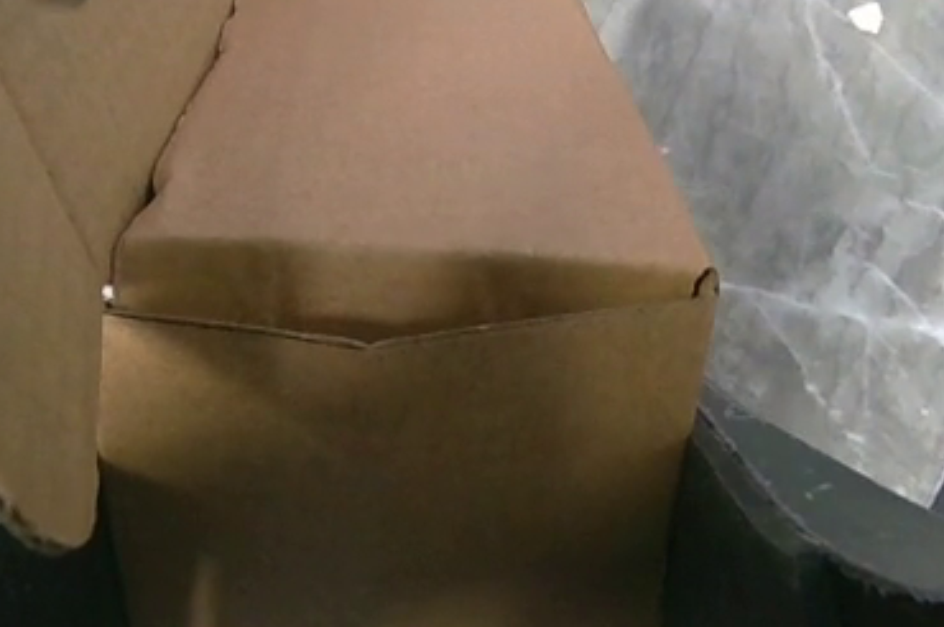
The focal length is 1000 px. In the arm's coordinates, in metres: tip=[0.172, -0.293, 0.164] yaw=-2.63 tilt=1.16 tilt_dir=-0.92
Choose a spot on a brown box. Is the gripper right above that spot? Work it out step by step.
Brown box: pixel (381, 386)
Going straight down, the gripper lands at: (426, 351)
Error right in the image ≈ 0.016 m, after correcting for the viewing angle (in raw pixels, the point is left of the landing spot)
Error up in the image ≈ -0.012 m
Image right, in the arm's axes = (cos(yaw), sin(yaw)) = (cos(-2.63), sin(-2.63)) = (-0.872, -0.490)
Image up, in the arm's axes = (-sin(yaw), cos(yaw)) = (0.490, -0.872)
Move = error right * image right + error up * image up = 0.016 * (-0.872, -0.490) + (-0.012) * (0.490, -0.872) = (-0.020, 0.003) m
Goal = tip + move = (0.172, -0.293) + (-0.020, 0.003) = (0.152, -0.290) m
Length of the move = sqrt((-0.020)^2 + 0.003^2) = 0.02022 m
Lined up (within 0.02 m)? 0.02022 >= 0.02, so no
